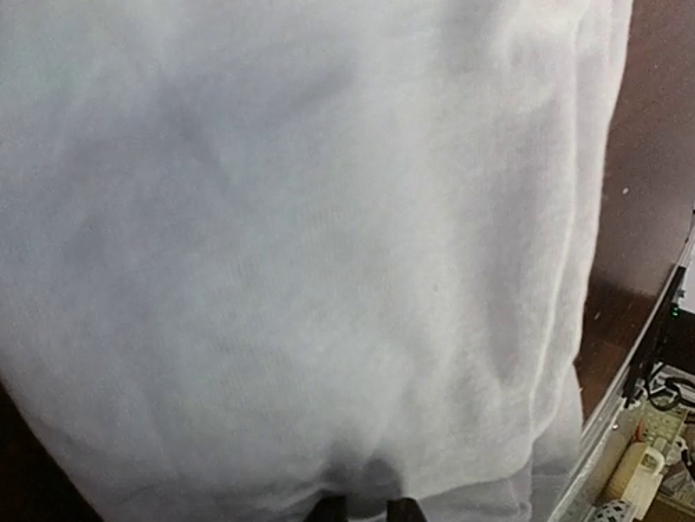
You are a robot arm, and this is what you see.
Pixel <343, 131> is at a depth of 0.057 metres.
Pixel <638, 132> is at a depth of 0.189 metres.
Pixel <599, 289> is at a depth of 0.201 metres.
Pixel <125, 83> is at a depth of 0.041 metres.
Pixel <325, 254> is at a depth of 0.061 metres.
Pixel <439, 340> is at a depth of 0.077 metres.
